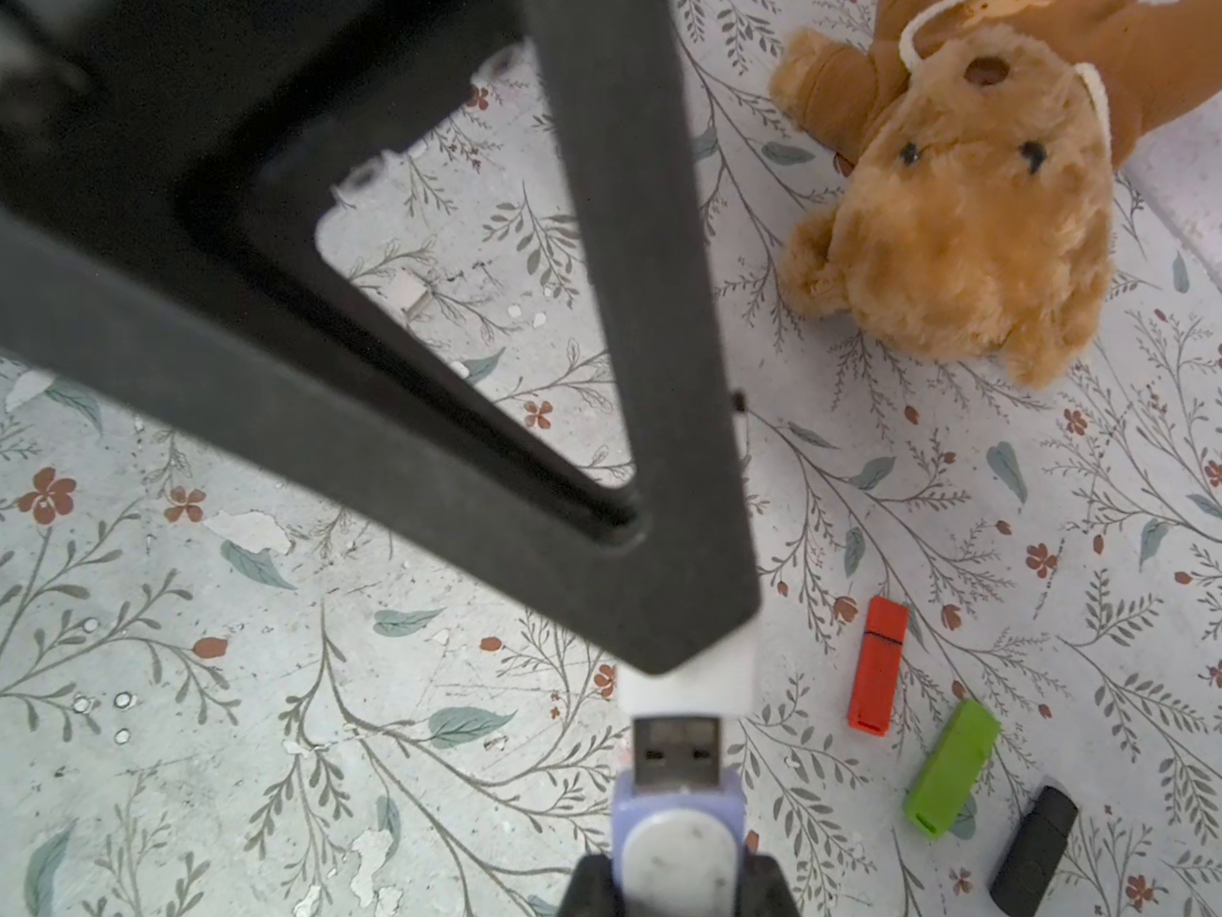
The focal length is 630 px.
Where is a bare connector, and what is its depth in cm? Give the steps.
Pixel: (675, 742)
Edges: (634, 754), (720, 754)
Size in the image = 720 - 634 = 86 px
Physical size: about 1.2 cm
Depth = focal length * physical size / size in the image = 630 * 1.2 / 86 = 8.8 cm
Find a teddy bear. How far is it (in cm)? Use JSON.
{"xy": [980, 121], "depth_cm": 24.8}
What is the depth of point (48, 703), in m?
0.22
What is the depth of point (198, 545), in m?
0.24
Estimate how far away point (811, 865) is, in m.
0.26
